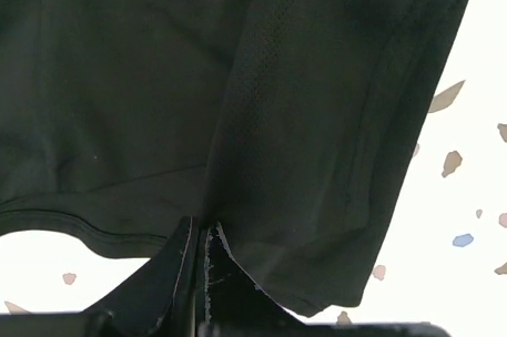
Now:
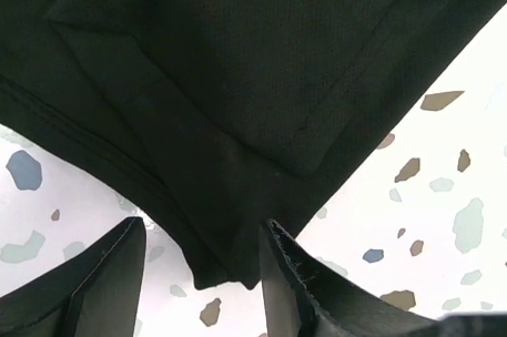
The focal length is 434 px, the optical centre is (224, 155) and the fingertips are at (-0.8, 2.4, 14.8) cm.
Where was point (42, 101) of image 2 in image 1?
[157, 235]
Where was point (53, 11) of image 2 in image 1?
[133, 189]
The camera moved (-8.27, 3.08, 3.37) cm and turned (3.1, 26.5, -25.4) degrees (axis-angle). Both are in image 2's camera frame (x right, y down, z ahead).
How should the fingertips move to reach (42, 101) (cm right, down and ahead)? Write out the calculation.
Same point in image 1: (157, 235)
Lens distortion: small
Corrected for the turn = (157, 235) rotated by (-3.1, -26.5, 25.4) degrees = (-122, 183)
Shift in x = -122 - 42 = -164 px
Pixels from centre = -122 - 224 = -346 px
Depth = (focal length × move right - pixels from centre × move ahead) / shift = (434 × (-8.27) - (-346) × 3.37) / (-164) = (-3589.18 - (-1166.02)) / (-164) = -2423.16 / (-164) = 14.8 cm
Right of the camera = (x - centre x) × depth / focal length = (42 - 224) × 14.8 / 434 = -6.2 cm
Down from the camera = (y - centre y) × depth / focal length = (101 - 155) × 14.8 / 434 = -1.8 cm
From the fingertips = (right, down, depth) - fingertips = (-6.2, -1.8, 14.8) - (-0.8, 2.4, 14.8) = (-5.4, -4.2, 0.0) cm
If I closed now, would that point be between the fingertips? no
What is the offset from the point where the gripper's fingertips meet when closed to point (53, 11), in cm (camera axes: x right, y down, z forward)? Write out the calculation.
Same point in image 1: (133, 189)
Lens distortion: small
Corrected for the turn = (133, 189) rotated by (-3.1, -26.5, 25.4) degrees = (-126, 118)
Shift in x = -126 - 53 = -179 px
Pixels from centre = -126 - 224 = -350 px
Depth = (focal length × move right - pixels from centre × move ahead) / shift = (434 × (-8.27) - (-350) × 3.37) / (-179) = (-3589.18 - (-1179.5)) / (-179) = -2409.68 / (-179) = 13.5 cm
Right of the camera = (x - centre x) × depth / focal length = (53 - 224) × 13.5 / 434 = -5.3 cm
Down from the camera = (y - centre y) × depth / focal length = (11 - 155) × 13.5 / 434 = -4.5 cm
From the fingertips = (right, down, depth) - fingertips = (-5.3, -4.5, 13.5) - (-0.8, 2.4, 14.8) = (-4.5, -6.9, -1.3) cm
If I closed now, would that point be between the fingertips? no
